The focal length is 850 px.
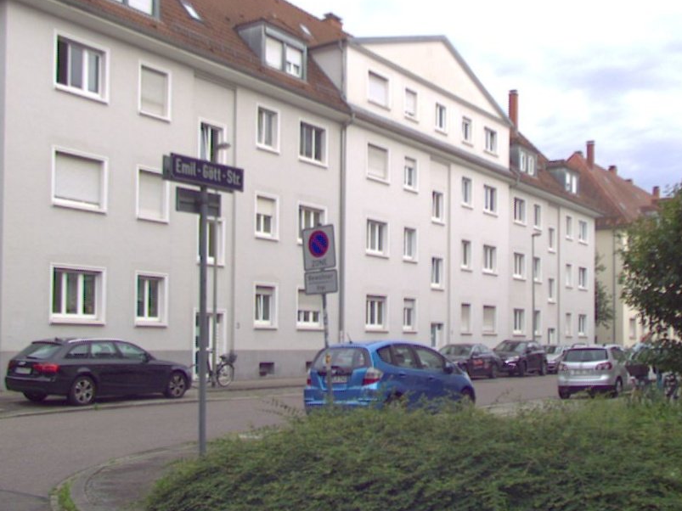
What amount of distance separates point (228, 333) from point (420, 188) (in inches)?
551

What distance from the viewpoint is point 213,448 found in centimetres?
1234

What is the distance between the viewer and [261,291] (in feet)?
98.1

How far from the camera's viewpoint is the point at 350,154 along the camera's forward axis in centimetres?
3433

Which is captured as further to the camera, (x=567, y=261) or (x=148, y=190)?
(x=567, y=261)

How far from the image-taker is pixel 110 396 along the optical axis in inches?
741

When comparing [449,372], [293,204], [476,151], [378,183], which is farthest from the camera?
[476,151]

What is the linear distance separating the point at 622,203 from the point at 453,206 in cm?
3501

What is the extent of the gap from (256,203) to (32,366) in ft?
42.6

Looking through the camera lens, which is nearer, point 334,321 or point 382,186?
point 334,321

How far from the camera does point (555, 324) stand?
173ft

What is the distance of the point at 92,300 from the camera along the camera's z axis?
79.8 feet

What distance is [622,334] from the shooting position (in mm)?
63584

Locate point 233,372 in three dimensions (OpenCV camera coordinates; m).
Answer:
(-3.59, 3.79, 28.20)

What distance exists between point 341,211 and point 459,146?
1082 cm

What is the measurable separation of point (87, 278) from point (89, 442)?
39.6 feet

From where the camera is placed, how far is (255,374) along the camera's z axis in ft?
95.0

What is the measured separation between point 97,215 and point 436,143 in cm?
2034

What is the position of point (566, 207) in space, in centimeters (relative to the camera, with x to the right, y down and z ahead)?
(1429, -294, 5364)

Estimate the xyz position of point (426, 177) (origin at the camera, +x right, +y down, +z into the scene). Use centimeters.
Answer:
(397, -347, 3938)

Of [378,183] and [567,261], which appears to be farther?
[567,261]

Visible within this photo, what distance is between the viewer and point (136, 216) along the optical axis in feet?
82.7

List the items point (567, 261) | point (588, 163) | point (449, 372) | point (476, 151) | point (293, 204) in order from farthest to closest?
point (588, 163)
point (567, 261)
point (476, 151)
point (293, 204)
point (449, 372)
